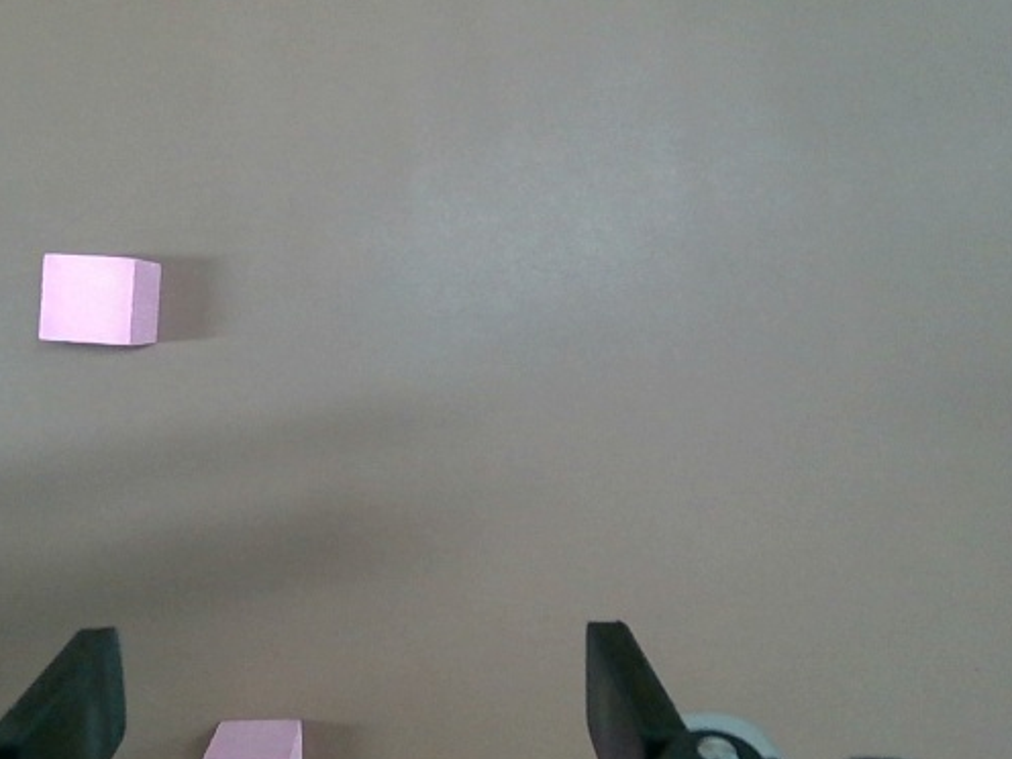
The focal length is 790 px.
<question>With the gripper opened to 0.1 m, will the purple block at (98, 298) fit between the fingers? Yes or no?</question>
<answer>Yes.</answer>
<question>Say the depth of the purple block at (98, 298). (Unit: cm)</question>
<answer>53.0</answer>
